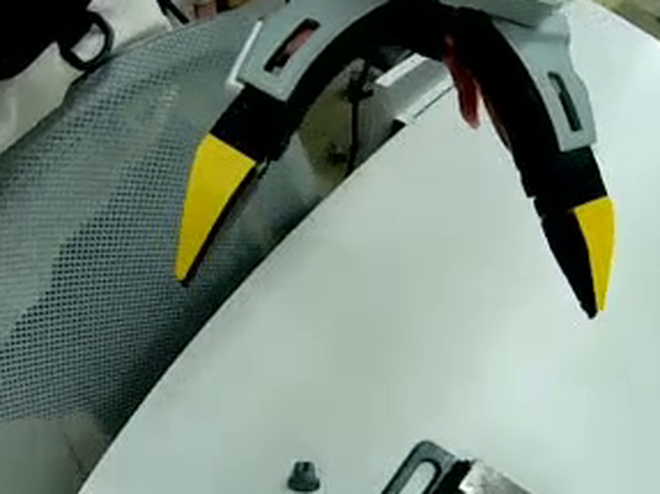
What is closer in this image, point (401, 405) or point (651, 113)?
point (401, 405)

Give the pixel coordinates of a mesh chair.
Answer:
(17, 288)

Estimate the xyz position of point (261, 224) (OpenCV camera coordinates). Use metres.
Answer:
(-0.051, -0.018, 0.363)

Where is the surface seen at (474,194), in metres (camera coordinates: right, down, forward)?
(0.114, -0.045, 0.380)

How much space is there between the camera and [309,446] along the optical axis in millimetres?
277

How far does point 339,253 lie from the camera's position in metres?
0.348

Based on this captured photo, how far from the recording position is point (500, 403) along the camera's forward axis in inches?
11.35

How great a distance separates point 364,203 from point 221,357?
15.6cm

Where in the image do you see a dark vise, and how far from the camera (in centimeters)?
(417,490), 25.8 centimeters

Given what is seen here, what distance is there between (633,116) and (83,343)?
56.0cm

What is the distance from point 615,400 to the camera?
286 mm

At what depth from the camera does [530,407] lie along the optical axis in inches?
11.27

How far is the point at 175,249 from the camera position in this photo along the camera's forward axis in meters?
0.327

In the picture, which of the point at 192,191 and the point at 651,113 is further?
the point at 651,113

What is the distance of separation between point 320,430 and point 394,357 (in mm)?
68

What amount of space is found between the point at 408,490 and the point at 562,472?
10.4 cm

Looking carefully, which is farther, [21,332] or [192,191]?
[21,332]

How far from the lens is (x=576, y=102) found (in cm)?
17.4

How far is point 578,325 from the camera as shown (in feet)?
1.043
